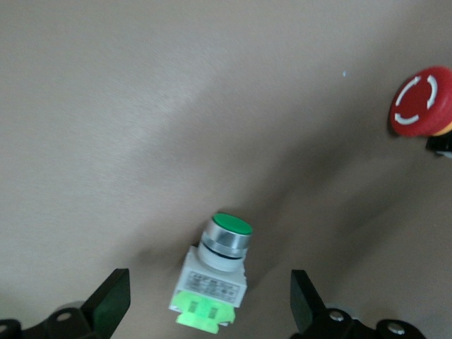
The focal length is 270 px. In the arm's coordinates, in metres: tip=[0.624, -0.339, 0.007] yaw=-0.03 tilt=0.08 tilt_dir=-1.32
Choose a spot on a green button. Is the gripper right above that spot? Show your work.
Green button: pixel (214, 280)
Spot straight below the gripper: (211, 276)
Gap right in the picture ≈ 0.002 m
Gap up in the picture ≈ 0.003 m
Picture right, in the arm's axes = (cos(yaw), sin(yaw)) = (cos(-0.03), sin(-0.03)) = (1.000, -0.030)
Picture up, in the arm's axes = (-sin(yaw), cos(yaw)) = (0.030, 1.000)
Move = gap right × picture right + gap up × picture up = 0.002 × (1.000, -0.030) + 0.003 × (0.030, 1.000) = (0.002, 0.003) m
New position = tip + move = (0.624, -0.339) + (0.002, 0.003) = (0.626, -0.336) m
Length of the move = √(0.002² + 0.003²) = 0.004 m
Lined up (within 0.02 m)? 0.004 < 0.02, so yes
